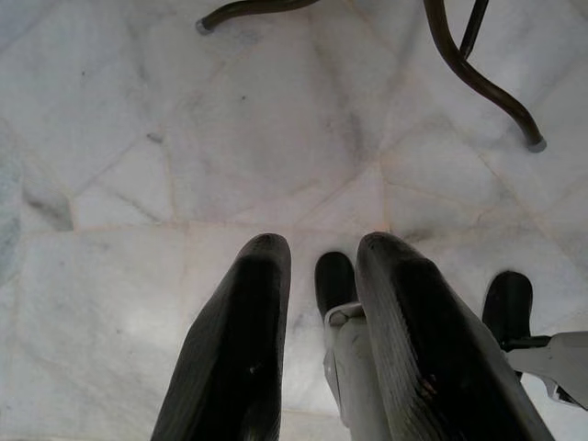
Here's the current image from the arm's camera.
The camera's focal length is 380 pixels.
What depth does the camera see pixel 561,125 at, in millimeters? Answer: 641 millimeters.
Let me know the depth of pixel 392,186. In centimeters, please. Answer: 65.1 centimeters.
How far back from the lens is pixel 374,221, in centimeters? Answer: 64.9 centimeters.
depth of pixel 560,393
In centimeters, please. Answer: 44.1 centimeters.
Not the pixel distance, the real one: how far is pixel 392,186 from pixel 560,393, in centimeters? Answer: 37.0 centimeters.
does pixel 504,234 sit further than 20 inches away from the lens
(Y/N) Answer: Y.
